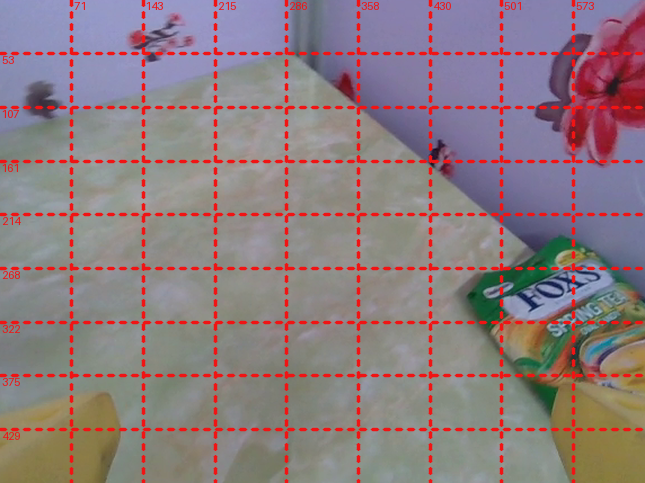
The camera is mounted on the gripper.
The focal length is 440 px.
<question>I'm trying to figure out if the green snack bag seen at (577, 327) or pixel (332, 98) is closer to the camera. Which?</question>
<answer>The green snack bag seen at (577, 327).</answer>
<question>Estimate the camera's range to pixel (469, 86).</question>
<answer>40.7 centimeters.</answer>
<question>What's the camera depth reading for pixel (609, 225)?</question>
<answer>34.8 centimeters.</answer>
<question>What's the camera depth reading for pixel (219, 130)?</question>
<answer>46.5 centimeters.</answer>
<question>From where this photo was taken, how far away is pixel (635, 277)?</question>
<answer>34.8 centimeters.</answer>
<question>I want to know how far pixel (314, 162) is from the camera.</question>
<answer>44.1 centimeters.</answer>
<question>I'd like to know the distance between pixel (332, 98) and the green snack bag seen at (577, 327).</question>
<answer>35.5 centimeters.</answer>
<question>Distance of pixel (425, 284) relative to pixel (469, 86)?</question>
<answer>19.6 centimeters.</answer>
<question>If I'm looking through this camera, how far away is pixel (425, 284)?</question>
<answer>35.2 centimeters.</answer>
